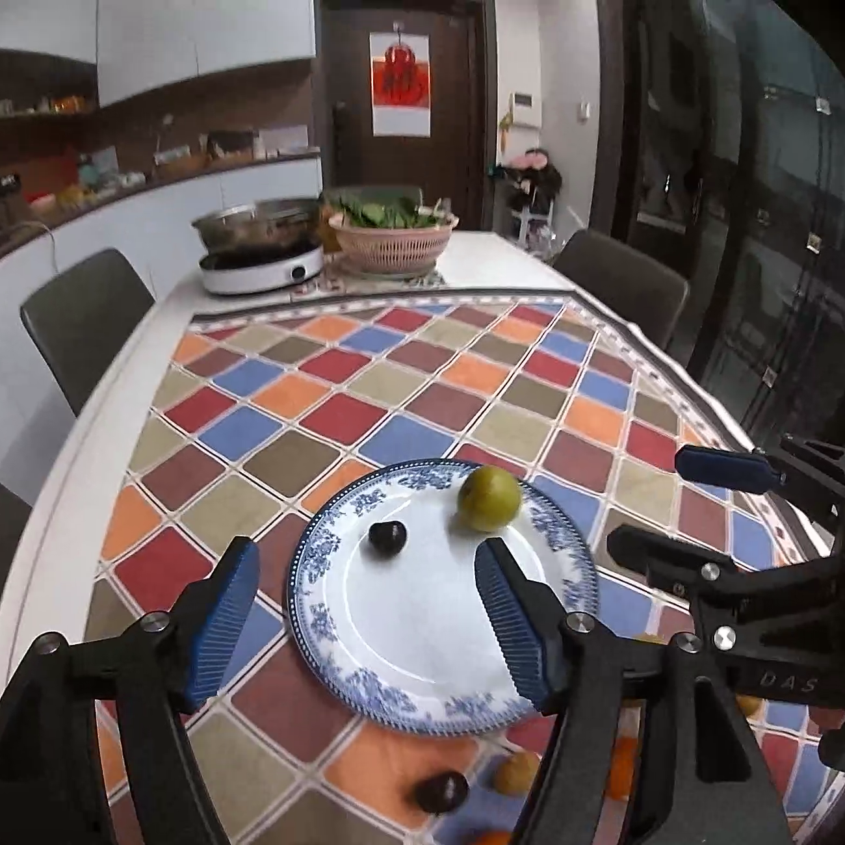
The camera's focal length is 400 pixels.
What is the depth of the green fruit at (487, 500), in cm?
28.5
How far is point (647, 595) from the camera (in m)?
0.24
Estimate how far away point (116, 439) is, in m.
0.40
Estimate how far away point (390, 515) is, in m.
0.31
